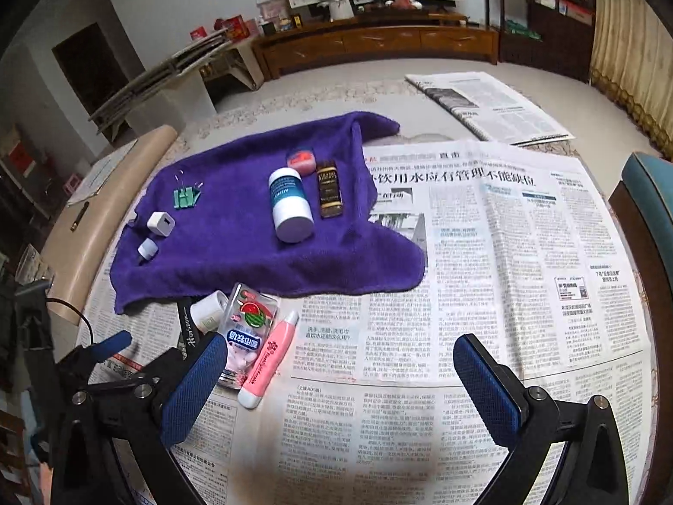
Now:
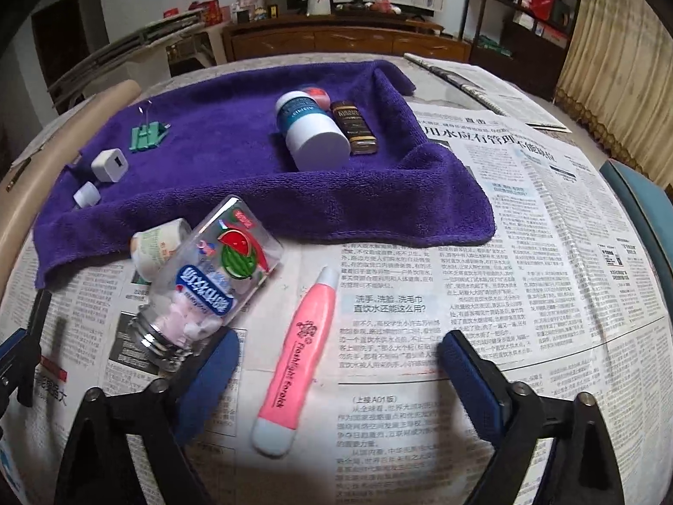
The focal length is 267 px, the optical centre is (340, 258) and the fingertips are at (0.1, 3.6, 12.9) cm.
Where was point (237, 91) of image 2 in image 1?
[251, 150]
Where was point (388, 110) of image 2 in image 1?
[354, 173]
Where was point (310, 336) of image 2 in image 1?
[273, 350]
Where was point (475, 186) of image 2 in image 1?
[403, 245]
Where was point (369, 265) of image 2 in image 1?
[319, 307]
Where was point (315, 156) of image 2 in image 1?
[289, 232]
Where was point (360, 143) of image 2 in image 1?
[328, 209]
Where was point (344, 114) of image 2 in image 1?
[322, 178]
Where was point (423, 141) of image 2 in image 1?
[359, 215]
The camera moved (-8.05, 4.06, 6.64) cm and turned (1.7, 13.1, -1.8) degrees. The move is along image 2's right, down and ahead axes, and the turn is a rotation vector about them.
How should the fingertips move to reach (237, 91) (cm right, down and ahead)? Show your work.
Match in image 1: (251, 150)
Lens distortion: too large to triangulate
Depth: about 23.4 cm
Right of the camera: about -11.3 cm
Down from the camera: about -18.3 cm
Offset = (right, down, depth) - fingertips = (-11.3, -18.3, 23.4) - (0.1, 3.6, 12.9) = (-11.4, -21.9, 10.5) cm
Between the fingers? no
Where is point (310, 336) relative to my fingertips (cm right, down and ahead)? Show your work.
Match in image 1: (273, 350)
Lens distortion: too large to triangulate
Depth: about 10.4 cm
Right of the camera = (x - centre x) * depth / focal length = (310 - 340) * 10.4 / 267 = -1.2 cm
Down from the camera = (y - centre y) * depth / focal length = (336 - 258) * 10.4 / 267 = 3.0 cm
Offset = (right, down, depth) - fingertips = (-1.2, 3.0, 10.4) - (0.1, 3.6, 12.9) = (-1.3, -0.6, -2.5) cm
Between the fingers? maybe
